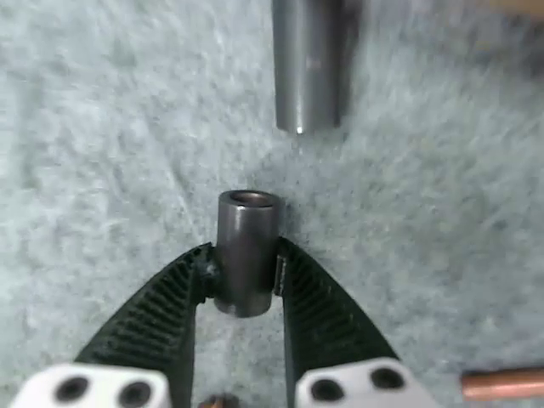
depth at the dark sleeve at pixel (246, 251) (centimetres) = 11.6
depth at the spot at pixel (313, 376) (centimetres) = 7.8
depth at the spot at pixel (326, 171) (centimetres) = 12.3
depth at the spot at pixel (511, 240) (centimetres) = 12.9
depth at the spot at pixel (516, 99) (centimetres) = 11.3
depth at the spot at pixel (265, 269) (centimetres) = 12.1
